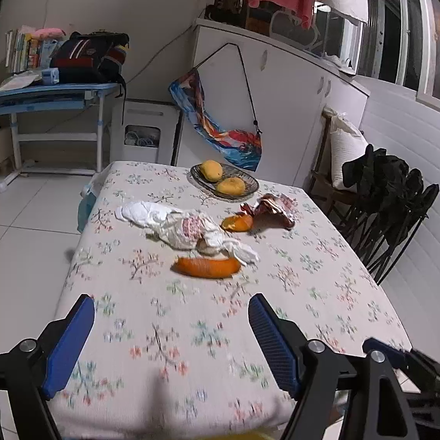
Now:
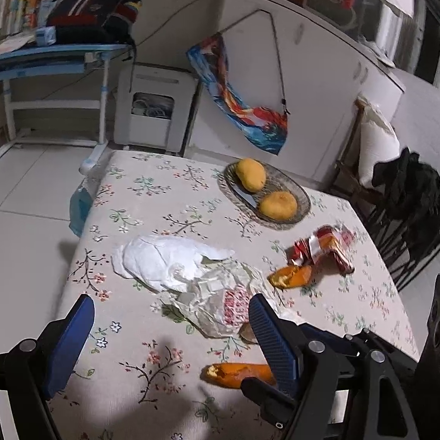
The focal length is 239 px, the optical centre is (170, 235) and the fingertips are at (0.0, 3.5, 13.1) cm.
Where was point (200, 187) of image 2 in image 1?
[173, 179]
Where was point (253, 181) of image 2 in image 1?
[212, 174]
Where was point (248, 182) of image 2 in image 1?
[208, 175]
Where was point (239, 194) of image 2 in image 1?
[202, 182]
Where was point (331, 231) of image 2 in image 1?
[270, 197]
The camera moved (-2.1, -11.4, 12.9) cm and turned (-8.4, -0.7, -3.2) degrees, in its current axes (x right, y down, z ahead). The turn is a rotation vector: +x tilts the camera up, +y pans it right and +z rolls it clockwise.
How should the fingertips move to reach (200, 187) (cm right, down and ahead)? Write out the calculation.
Same point in image 1: (173, 179)
Lens distortion: small
With the camera's turn undone = (173, 179) rotated by (8.4, 0.7, 3.2) degrees = (180, 141)
Disparity in y = 141 − 187 = -46 px
Pixels from centre = 141 − 235 = -94 px
Depth = (focal length × move down − pixels from centre × move ahead) ÷ disparity = (239 × (-11.4) − (-94) × 12.9) ÷ (-46) = (-2724.6 − (-1212.6)) ÷ (-46) = -1512 ÷ (-46) = 32.9 cm
Right of the camera = (x − centre x) × depth ÷ focal length = (200 − 170) × 32.9 ÷ 239 = 4.1 cm
Down from the camera = (y − centre y) × depth ÷ focal length = (187 − 235) × 32.9 ÷ 239 = -6.6 cm
Offset = (right, down, depth) − fingertips = (4.1, -6.6, 32.9) − (0.0, 3.5, 13.1) = (4.1, -10.1, 19.8) cm
Between the fingers? no
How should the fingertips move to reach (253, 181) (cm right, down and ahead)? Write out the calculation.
Same point in image 1: (212, 174)
Lens distortion: small
With the camera's turn undone = (212, 174) rotated by (8.4, 0.7, 3.2) degrees = (222, 137)
Disparity in y = 137 − 181 = -44 px
Pixels from centre = 137 − 235 = -98 px
Depth = (focal length × move down − pixels from centre × move ahead) ÷ disparity = (239 × (-11.4) − (-98) × 12.9) ÷ (-44) = (-2724.6 − (-1264.2)) ÷ (-44) = -1460.4 ÷ (-44) = 33.2 cm
Right of the camera ≈ 12.4 cm
Down from the camera ≈ -7.9 cm
Offset = (right, down, depth) − fingertips = (12.4, -7.9, 33.2) − (0.0, 3.5, 13.1) = (12.4, -11.4, 20.1) cm
Between the fingers? no
